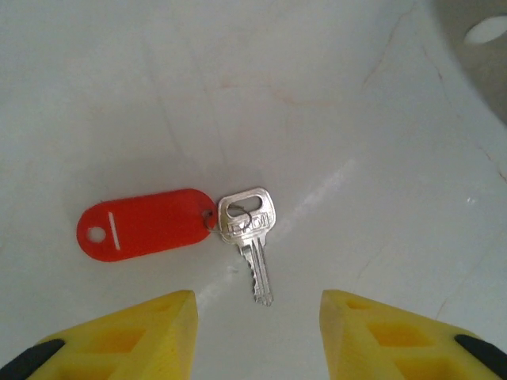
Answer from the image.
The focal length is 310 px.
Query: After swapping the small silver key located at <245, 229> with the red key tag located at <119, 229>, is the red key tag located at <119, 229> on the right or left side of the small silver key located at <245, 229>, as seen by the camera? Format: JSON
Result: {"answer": "right"}
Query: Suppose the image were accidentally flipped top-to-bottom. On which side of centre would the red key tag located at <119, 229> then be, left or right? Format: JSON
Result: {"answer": "left"}
